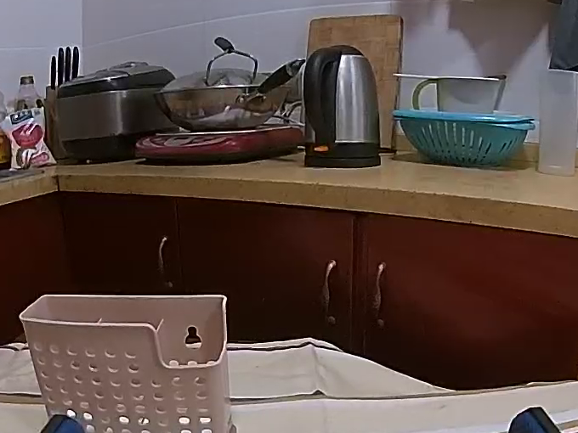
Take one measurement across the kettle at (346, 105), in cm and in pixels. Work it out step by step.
Actual span ≈ 13.9 cm
Edges: (304, 107), (378, 105)
Apparent span = √((378 - 304)² + (107 - 105)²) = 74 px
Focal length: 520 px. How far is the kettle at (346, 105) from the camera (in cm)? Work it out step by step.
Depth = focal length × actual span / apparent span = 520 × 13.9 / 74 = 97.7 cm
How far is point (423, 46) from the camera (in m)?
1.18
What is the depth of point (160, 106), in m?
1.15
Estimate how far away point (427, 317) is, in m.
0.78
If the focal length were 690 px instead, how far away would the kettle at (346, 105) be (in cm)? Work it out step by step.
Depth = focal length × actual span / apparent span = 690 × 13.9 / 74 = 129.6 cm
